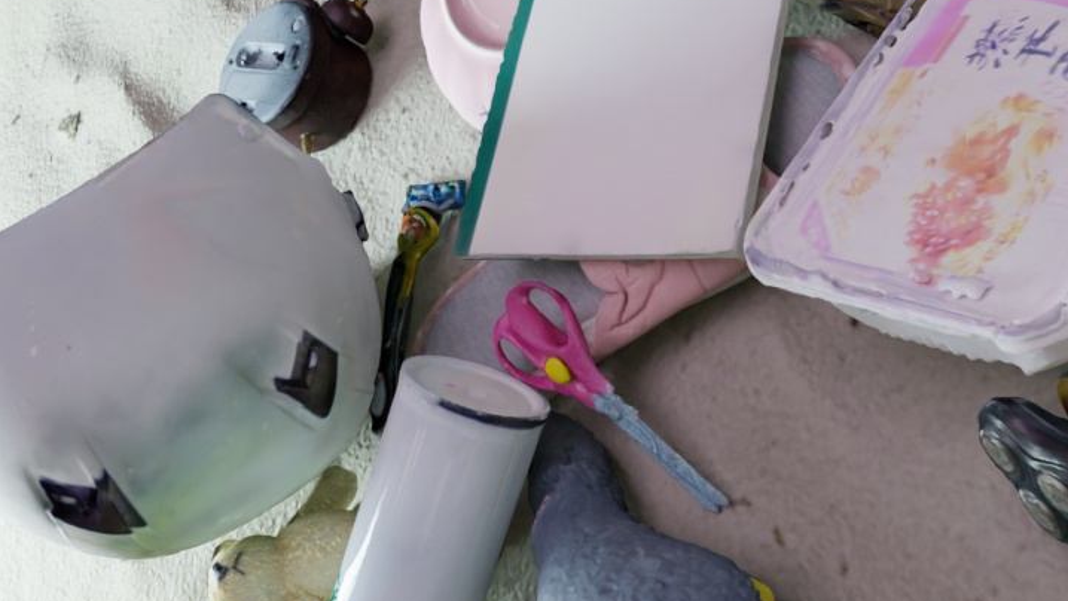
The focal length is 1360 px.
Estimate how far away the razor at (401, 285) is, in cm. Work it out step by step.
Opposite edges: (463, 179), (372, 429)
Actual span across the line of sight ~ 14.1 cm
Apparent span = sqrt((463 - 372)**2 + (429 - 179)**2) = 266 px
Depth = focal length * actual span / apparent span = 1360 * 14.1 / 266 = 72.1 cm
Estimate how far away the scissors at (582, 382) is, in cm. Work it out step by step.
Opposite edges: (523, 281), (710, 511)
Actual span across the line of sight ~ 12.9 cm
Apparent span = sqrt((710 - 523)**2 + (511 - 281)**2) = 296 px
Depth = focal length * actual span / apparent span = 1360 * 12.9 / 296 = 59.3 cm
